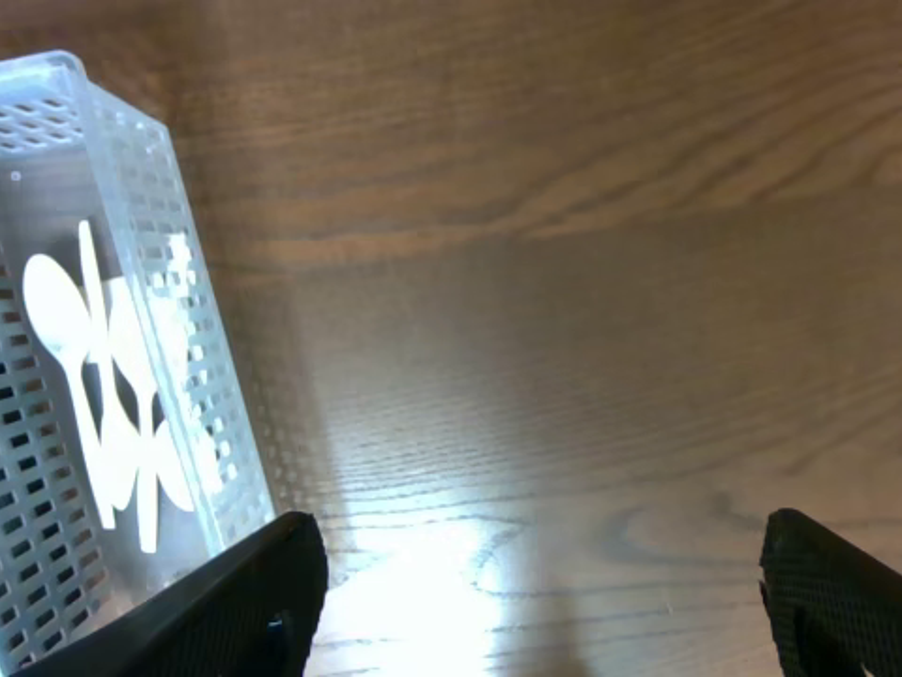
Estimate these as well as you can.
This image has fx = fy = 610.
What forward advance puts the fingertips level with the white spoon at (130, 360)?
About 24.2 cm.
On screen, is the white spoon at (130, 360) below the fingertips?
No.
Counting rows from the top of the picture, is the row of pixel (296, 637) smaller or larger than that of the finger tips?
The row number is larger for pixel (296, 637).
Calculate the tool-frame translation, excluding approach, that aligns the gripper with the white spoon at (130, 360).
The in-plane displacement from the gripper axis to the white spoon at (130, 360) amounts to 23.6 cm left and 8.9 cm down.
